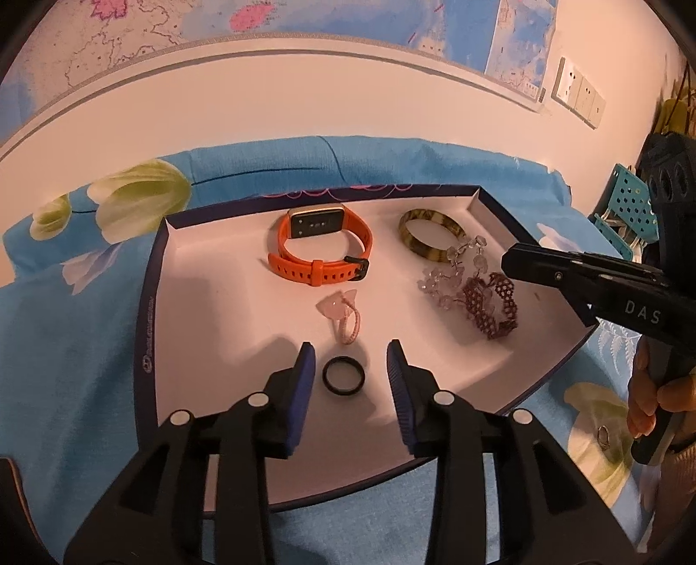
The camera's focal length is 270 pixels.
### Nearer to camera: the orange watch at (x=322, y=248), or the shallow white box lid at (x=157, y=278)?
the shallow white box lid

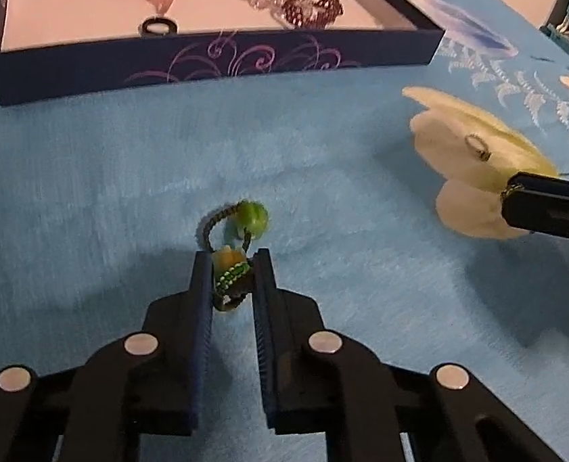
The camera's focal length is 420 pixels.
### Nearer to camera: the dark blue tray at (x=213, y=67), or the green bead at (x=241, y=220)?
the green bead

